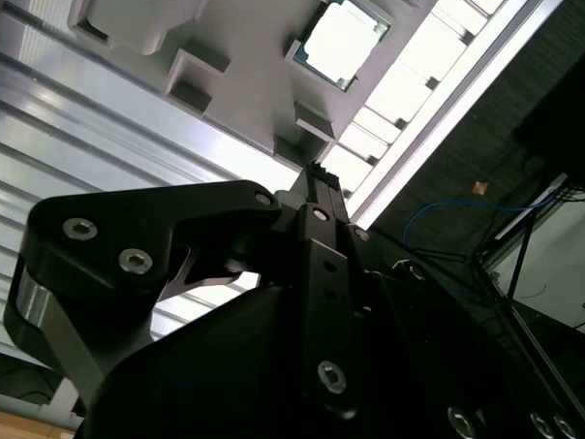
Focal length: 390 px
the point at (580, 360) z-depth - 152.3cm.
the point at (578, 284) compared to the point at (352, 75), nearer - The point at (352, 75).
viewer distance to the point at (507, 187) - 126.5cm.
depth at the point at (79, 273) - 6.9cm.
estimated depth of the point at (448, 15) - 28.1cm.
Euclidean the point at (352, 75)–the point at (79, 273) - 25.8cm.
